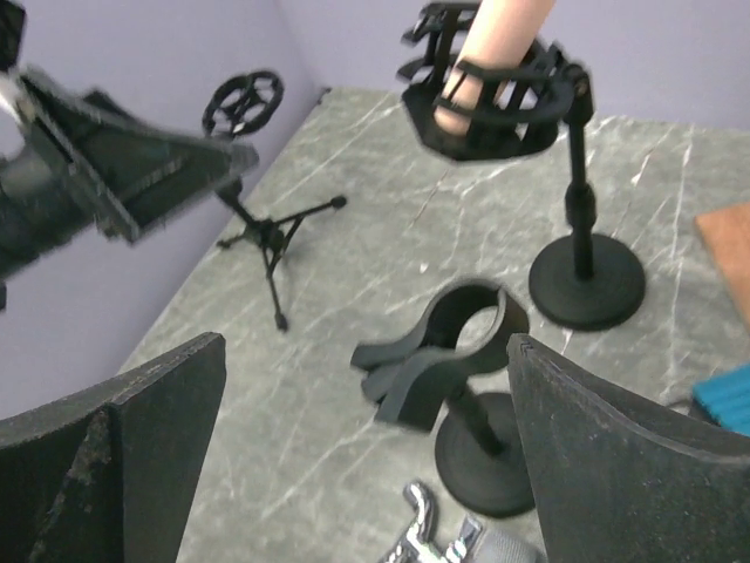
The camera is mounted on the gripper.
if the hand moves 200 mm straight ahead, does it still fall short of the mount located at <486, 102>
No.
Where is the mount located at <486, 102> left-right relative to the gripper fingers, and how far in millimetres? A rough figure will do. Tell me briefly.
Close to 59 mm to the right.
